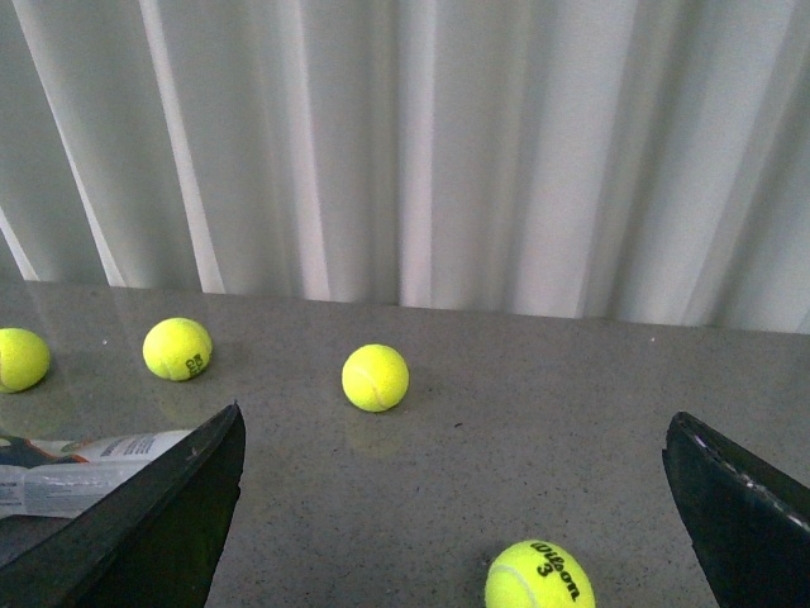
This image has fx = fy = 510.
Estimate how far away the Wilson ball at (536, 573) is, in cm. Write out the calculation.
Actual size ≈ 6.0 cm
Edges: (489, 573), (585, 573)
Size in pixels = 585 - 489 = 96 px
Distance = focal length · actual size / size in pixels = 510 · 6.0 / 96 = 31.9 cm
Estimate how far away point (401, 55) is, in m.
0.561
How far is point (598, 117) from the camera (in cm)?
55.7
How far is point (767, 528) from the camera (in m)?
0.075
